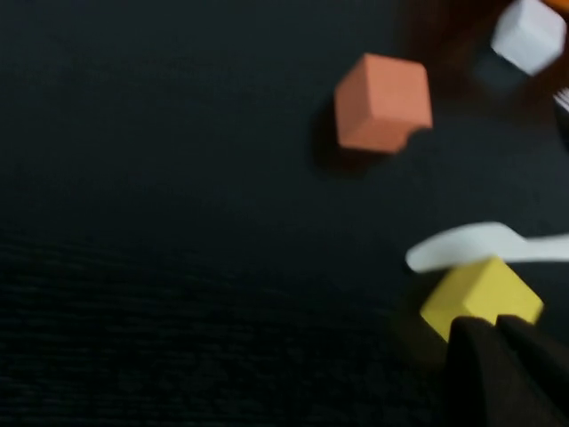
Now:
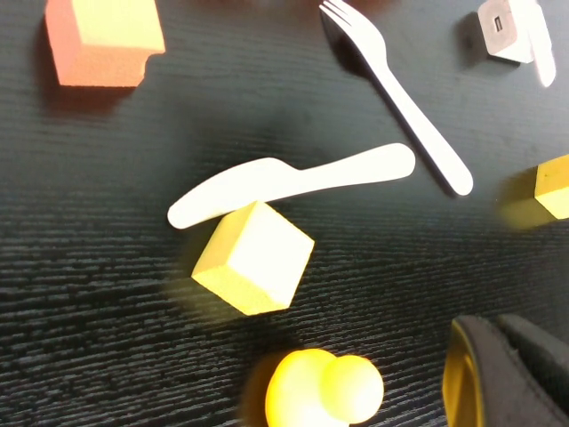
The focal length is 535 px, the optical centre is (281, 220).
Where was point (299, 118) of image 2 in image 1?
[526, 194]
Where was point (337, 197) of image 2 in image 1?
[558, 271]
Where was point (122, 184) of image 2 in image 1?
[372, 227]
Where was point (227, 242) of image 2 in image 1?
[460, 288]
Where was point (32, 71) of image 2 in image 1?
[318, 132]
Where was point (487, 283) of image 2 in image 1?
out of view
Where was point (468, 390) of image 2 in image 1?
on the gripper
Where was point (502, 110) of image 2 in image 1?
out of view
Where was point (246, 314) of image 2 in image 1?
hidden
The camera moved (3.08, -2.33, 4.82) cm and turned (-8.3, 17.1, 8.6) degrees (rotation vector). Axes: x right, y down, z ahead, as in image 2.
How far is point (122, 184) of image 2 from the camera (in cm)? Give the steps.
Same point in image 1: (372, 227)
Lens distortion: small
Corrected for the turn = (372, 227) rotated by (8.3, -17.1, -8.6) degrees = (206, 147)
Disparity in x = 206 - 122 = 84 px
Pixels from centre = 206 - 281 = -75 px
Depth = (focal length × move right - pixels from centre × move ahead) / disparity = (535 × 3.08 - (-75) × 4.82) / 84 = (1647.8 - (-361.5)) / 84 = 2009.3 / 84 = 23.9 cm
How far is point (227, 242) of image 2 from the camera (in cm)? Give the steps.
Same point in image 1: (460, 288)
Lens distortion: small
Corrected for the turn = (460, 288) rotated by (8.3, -17.1, -8.6) degrees = (296, 194)
Disparity in x = 296 - 227 = 69 px
Pixels from centre = 296 - 281 = 15 px
Depth = (focal length × move right - pixels from centre × move ahead) / disparity = (535 × 3.08 - 15 × 4.82) / 69 = (1647.8 - 72.3) / 69 = 1575.5 / 69 = 22.8 cm
